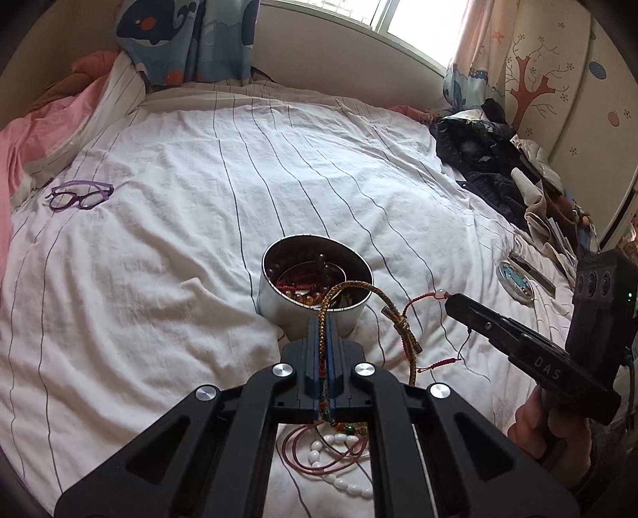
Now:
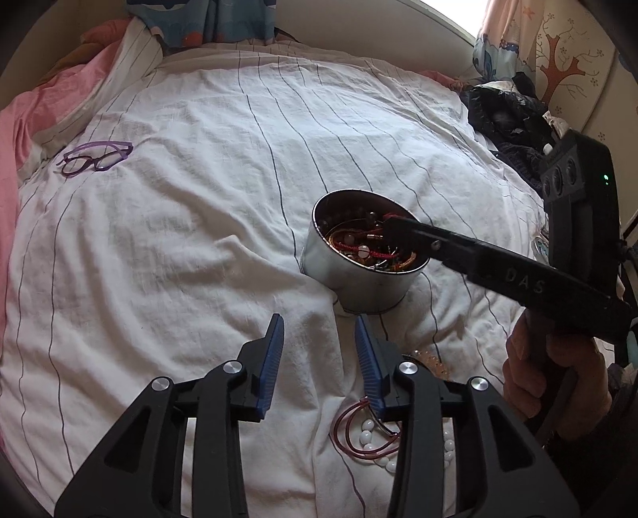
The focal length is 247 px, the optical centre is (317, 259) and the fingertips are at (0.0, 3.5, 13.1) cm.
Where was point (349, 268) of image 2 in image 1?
[293, 308]
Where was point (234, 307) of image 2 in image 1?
[195, 340]
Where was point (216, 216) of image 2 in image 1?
[182, 260]
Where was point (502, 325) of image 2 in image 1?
[459, 351]
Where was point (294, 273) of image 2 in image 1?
[246, 311]
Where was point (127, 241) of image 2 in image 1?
[106, 278]
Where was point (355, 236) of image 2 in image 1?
[306, 277]
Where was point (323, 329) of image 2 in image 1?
[267, 359]
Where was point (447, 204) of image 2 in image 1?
[402, 240]
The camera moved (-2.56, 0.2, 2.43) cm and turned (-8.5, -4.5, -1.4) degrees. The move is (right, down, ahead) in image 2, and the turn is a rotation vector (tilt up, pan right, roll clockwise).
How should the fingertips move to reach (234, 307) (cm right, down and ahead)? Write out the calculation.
Same point in image 1: (195, 340)
Lens distortion: too large to triangulate
Depth ≈ 15.2 cm
Right of the camera ≈ -5.4 cm
Down from the camera ≈ 3.1 cm
Offset = (right, down, depth) − fingertips = (-5.4, 3.1, 15.2) − (0.0, 3.5, 13.1) = (-5.4, -0.4, 2.1) cm
Between the fingers? no
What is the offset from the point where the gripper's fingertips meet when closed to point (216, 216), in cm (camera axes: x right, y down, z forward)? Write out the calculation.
Same point in image 1: (182, 260)
Lens distortion: too large to triangulate
Depth ≈ 17.6 cm
Right of the camera ≈ -7.7 cm
Down from the camera ≈ -3.4 cm
Offset = (right, down, depth) − fingertips = (-7.7, -3.4, 17.6) − (0.0, 3.5, 13.1) = (-7.7, -6.9, 4.5) cm
Between the fingers? no
